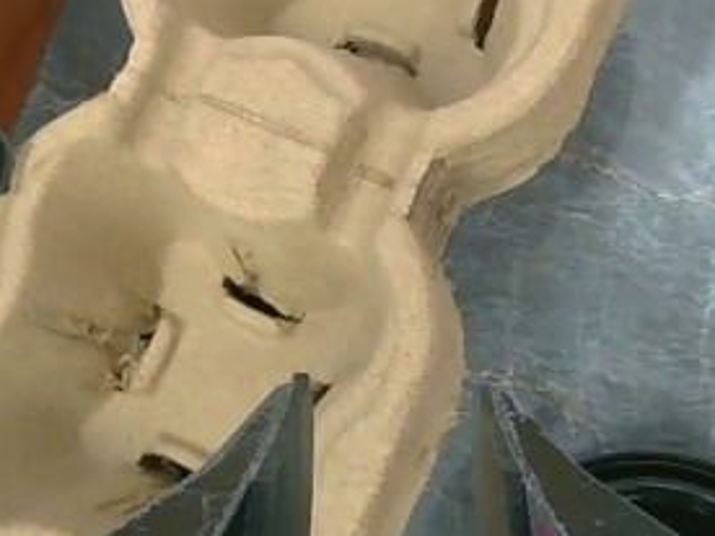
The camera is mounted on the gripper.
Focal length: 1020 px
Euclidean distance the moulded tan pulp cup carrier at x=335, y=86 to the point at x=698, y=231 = 11 cm
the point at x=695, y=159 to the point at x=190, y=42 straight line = 13 cm
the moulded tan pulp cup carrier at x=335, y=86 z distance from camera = 21 cm
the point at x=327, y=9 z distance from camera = 25 cm
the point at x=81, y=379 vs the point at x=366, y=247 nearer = The point at x=366, y=247
